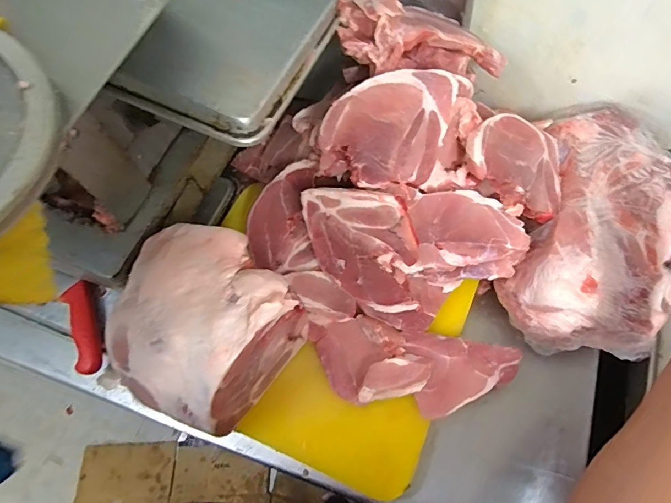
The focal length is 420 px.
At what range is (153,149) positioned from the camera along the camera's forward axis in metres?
0.606

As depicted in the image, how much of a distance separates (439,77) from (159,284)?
0.393m

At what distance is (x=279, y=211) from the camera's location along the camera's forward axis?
591mm

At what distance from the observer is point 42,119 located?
0.280m

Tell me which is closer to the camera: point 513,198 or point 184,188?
point 513,198

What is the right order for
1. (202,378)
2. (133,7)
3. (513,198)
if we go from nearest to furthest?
1. (133,7)
2. (202,378)
3. (513,198)

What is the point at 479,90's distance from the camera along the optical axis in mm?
646

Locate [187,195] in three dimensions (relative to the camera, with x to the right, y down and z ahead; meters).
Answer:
(-0.213, -0.082, 0.628)

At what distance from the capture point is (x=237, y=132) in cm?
41.7

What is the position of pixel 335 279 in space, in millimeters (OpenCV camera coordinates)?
(1, 36, 546)

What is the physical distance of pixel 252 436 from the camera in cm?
53.4

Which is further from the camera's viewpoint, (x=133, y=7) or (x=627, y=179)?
(x=627, y=179)

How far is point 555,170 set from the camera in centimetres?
52.6

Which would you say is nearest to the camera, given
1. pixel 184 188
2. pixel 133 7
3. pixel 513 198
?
pixel 133 7

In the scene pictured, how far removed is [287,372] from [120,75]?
1.252 feet

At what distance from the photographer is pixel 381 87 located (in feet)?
1.633

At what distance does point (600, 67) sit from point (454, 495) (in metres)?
0.583

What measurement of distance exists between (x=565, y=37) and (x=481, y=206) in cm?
25.9

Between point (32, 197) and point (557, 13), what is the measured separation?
57.6cm

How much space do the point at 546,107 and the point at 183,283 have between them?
1.899ft

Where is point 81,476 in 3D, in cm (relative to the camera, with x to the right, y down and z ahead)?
(-73.9, 66.1, 128.9)

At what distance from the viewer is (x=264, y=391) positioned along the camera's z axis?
0.548 m
